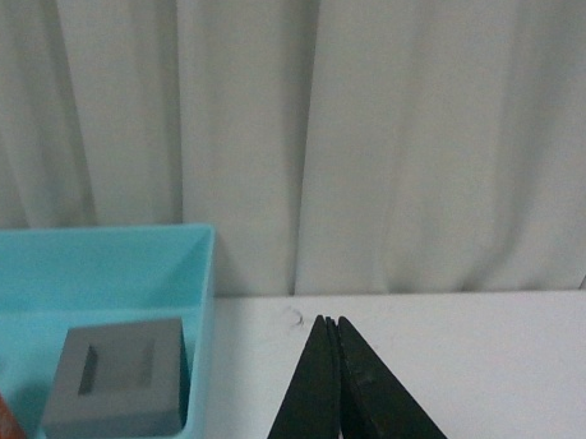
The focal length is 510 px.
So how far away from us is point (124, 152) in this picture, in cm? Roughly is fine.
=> 44 cm
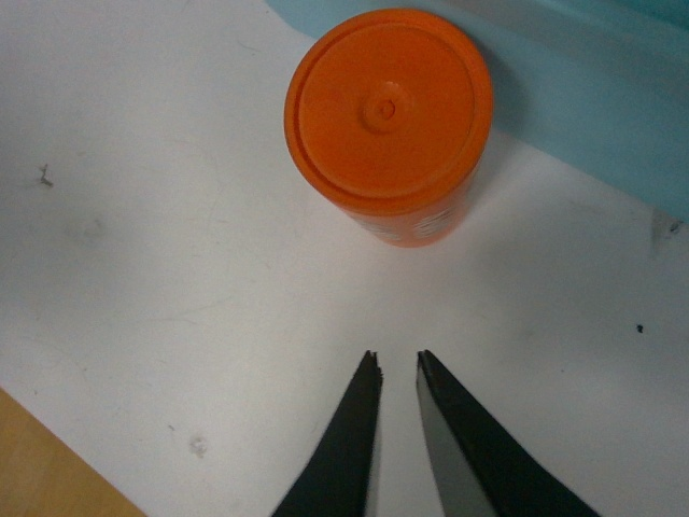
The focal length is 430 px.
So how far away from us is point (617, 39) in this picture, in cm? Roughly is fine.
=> 7 cm
